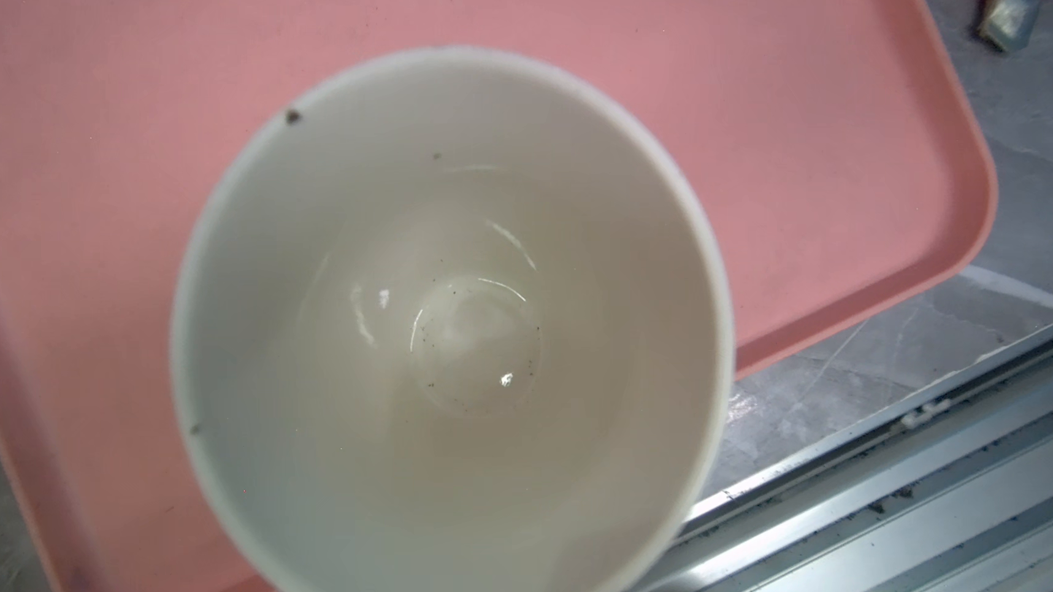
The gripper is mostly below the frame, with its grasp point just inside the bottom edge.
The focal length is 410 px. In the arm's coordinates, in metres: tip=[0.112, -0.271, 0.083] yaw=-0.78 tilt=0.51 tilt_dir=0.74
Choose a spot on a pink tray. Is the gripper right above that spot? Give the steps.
Pink tray: pixel (97, 97)
Spot straight below the gripper: (493, 585)
Error right in the image ≈ -0.157 m
Error up in the image ≈ 0.147 m
Image right, in the arm's axes = (cos(yaw), sin(yaw)) = (cos(-0.78), sin(-0.78)) = (0.711, -0.703)
Image up, in the arm's axes = (-sin(yaw), cos(yaw)) = (0.703, 0.711)
Move = error right × image right + error up × image up = -0.157 × (0.711, -0.703) + 0.147 × (0.703, 0.711) = (-0.008, 0.215) m
Target = tip + move = (0.112, -0.271) + (-0.008, 0.215) = (0.104, -0.056) m
Distance to move = √((-0.008)² + 0.215²) = 0.215 m
Lined up (within 0.02 m)? 0.215 ≥ 0.02, so no
